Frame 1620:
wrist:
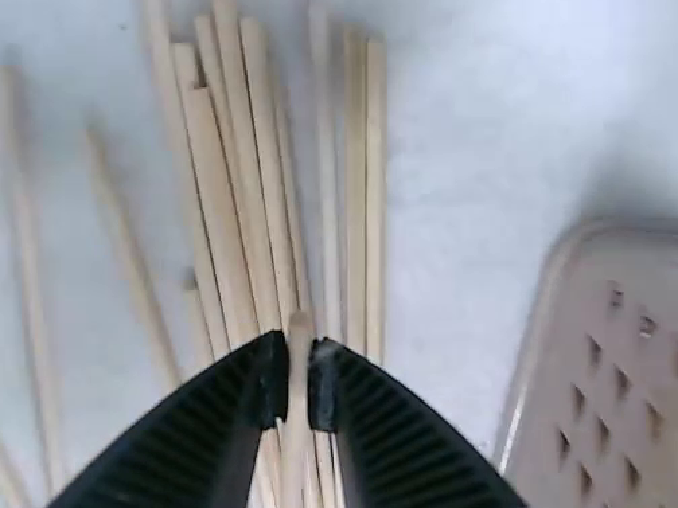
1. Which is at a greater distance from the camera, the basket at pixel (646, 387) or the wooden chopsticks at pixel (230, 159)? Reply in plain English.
That's the wooden chopsticks.
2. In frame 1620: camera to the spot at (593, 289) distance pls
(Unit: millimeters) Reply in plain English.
It's about 170 mm away.
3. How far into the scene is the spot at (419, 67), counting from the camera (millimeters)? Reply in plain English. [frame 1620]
About 167 mm.
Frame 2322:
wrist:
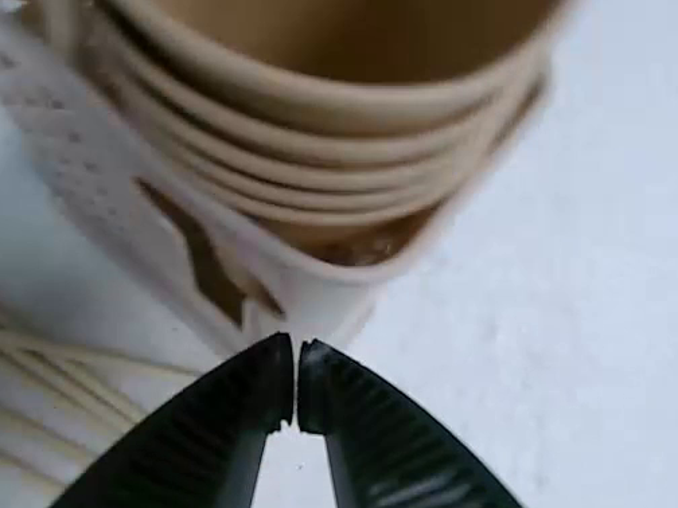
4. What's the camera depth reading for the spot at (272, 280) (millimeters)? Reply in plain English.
Around 121 mm.
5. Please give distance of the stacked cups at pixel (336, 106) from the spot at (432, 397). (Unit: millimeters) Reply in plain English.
Close to 200 mm.
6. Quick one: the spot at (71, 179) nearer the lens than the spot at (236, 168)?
no
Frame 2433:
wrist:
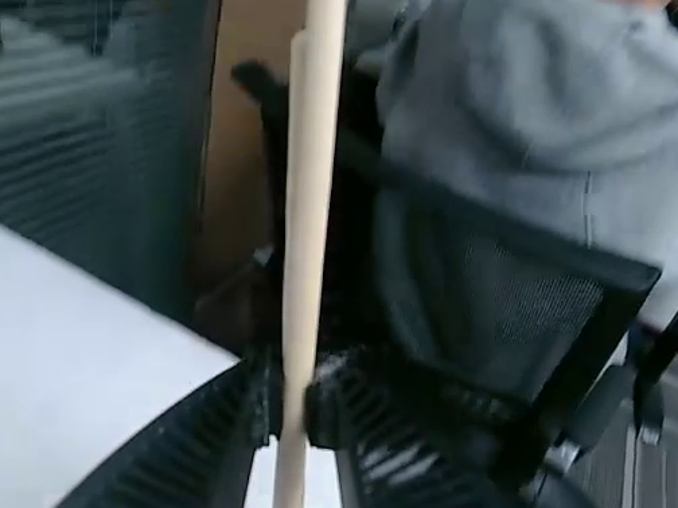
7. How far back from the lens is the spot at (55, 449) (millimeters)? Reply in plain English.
I'd estimate 440 mm.
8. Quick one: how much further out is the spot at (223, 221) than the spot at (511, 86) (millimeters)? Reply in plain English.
My estimate is 587 mm.
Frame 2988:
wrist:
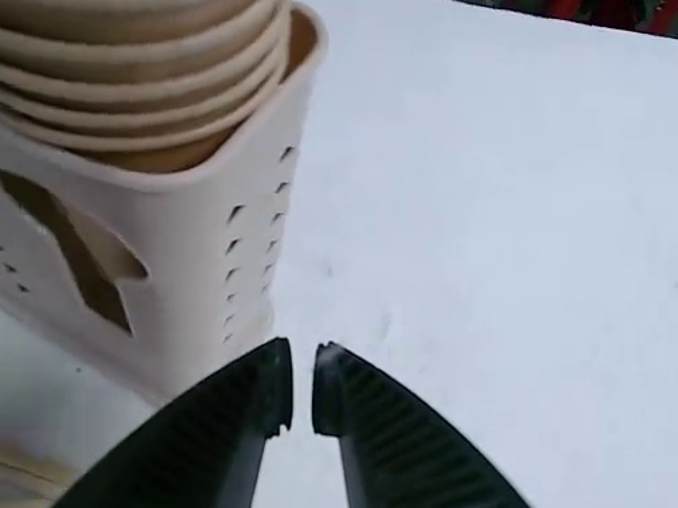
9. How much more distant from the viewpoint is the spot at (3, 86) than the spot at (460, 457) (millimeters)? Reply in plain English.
Approximately 22 mm.
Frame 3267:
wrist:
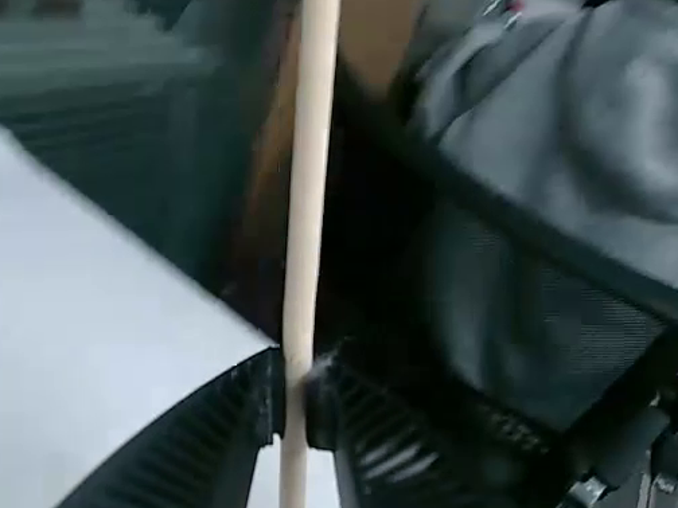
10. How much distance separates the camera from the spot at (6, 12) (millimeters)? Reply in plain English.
Roughly 729 mm from the viewpoint.
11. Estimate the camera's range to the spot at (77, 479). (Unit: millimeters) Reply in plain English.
393 mm or so.
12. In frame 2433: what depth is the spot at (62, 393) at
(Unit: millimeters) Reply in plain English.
About 485 mm.
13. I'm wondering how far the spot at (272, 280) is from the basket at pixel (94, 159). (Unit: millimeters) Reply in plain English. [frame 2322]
Roughly 67 mm in a straight line.
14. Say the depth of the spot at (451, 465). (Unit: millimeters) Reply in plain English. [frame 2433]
That's 95 mm.
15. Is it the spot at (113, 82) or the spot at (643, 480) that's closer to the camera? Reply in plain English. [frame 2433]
That would be the spot at (113, 82).
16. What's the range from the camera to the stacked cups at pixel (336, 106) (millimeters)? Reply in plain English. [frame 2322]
I'd say 79 mm.
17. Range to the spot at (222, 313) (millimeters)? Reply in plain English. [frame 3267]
577 mm, roughly.
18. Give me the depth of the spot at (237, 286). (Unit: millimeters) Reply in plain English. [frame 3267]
I'd estimate 1324 mm.
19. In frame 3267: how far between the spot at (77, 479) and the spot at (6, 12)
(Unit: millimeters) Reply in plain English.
I get 590 mm.
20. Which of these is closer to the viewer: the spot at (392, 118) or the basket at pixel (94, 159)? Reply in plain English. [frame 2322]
The spot at (392, 118) is closer to the camera.
